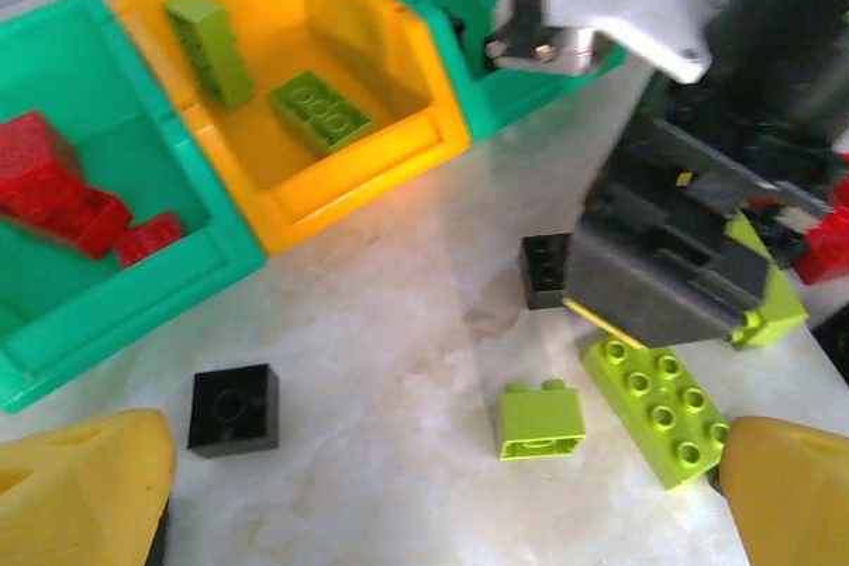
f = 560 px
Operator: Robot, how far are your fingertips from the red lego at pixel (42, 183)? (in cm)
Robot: 26.2 cm.
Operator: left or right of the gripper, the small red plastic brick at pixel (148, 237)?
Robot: Left.
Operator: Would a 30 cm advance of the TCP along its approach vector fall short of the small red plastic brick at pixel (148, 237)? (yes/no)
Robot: No.
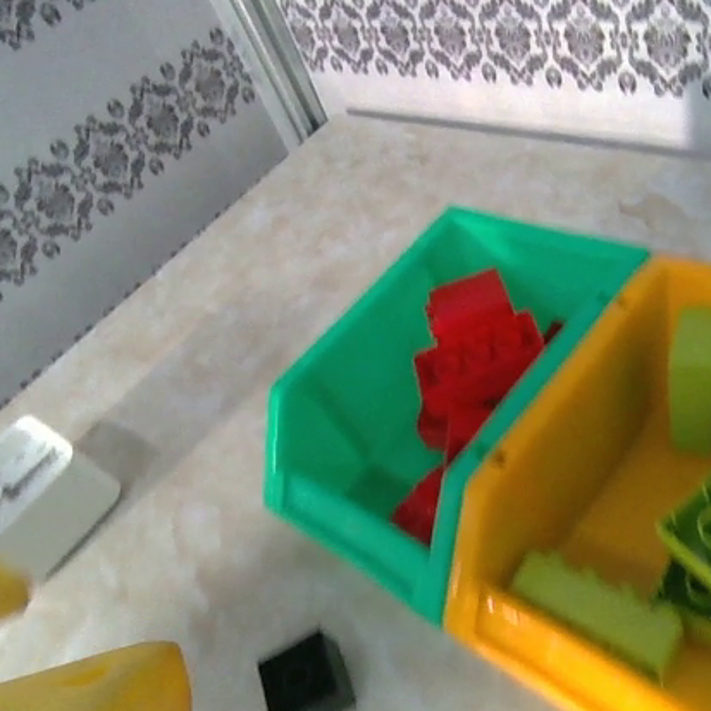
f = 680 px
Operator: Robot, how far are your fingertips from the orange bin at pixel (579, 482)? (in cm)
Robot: 21.0 cm.
